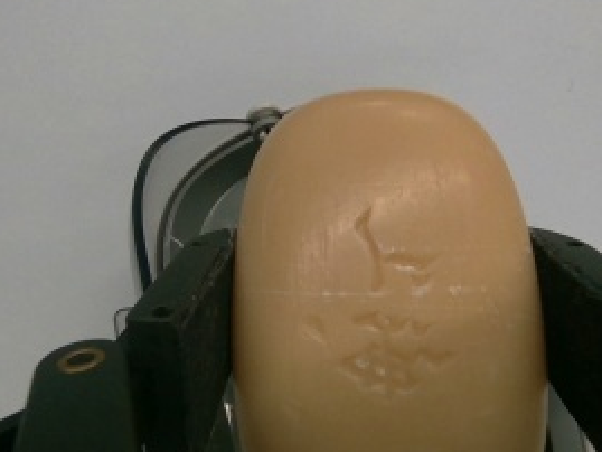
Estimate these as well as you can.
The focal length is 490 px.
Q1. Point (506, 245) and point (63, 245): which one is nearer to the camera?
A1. point (506, 245)

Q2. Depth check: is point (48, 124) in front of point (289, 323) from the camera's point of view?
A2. Nope

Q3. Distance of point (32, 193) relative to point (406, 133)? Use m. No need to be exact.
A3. 0.15

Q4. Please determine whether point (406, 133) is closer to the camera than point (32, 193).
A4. Yep

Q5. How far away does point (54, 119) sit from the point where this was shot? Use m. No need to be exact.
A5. 0.20

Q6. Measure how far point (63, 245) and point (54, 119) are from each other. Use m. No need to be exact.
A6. 0.06

